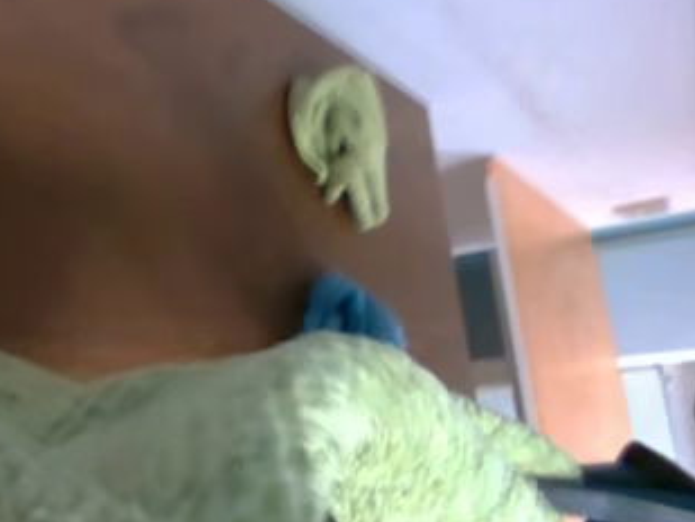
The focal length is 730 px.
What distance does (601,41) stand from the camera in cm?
96.0

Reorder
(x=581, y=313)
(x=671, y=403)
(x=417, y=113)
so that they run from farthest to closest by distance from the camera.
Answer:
(x=671, y=403) > (x=581, y=313) > (x=417, y=113)

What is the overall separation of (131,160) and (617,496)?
33.4cm

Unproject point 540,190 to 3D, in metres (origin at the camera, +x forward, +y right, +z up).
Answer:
(1.785, 0.441, 0.168)

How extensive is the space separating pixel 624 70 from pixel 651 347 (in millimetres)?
2397

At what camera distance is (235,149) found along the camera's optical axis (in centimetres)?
58.1

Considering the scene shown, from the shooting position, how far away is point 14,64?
1.235 ft

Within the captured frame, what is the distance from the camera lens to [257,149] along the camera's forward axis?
24.14 inches

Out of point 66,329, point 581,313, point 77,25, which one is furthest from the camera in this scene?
point 581,313

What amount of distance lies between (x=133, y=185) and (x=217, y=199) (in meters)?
0.097

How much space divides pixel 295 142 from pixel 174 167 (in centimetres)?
19.3

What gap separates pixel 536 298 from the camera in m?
1.530

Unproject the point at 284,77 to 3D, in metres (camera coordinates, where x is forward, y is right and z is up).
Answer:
(0.681, -0.061, 0.173)

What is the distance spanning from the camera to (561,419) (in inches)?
60.35

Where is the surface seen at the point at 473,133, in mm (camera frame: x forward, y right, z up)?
(1257, 204, 213)

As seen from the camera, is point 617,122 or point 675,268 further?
point 675,268

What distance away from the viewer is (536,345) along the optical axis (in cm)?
145.0

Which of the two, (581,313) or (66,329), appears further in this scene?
(581,313)

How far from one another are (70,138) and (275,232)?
237 millimetres

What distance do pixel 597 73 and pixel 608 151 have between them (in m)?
0.476

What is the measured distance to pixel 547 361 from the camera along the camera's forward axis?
1.524m

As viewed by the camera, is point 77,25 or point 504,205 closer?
point 77,25

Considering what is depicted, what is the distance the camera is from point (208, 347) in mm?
502
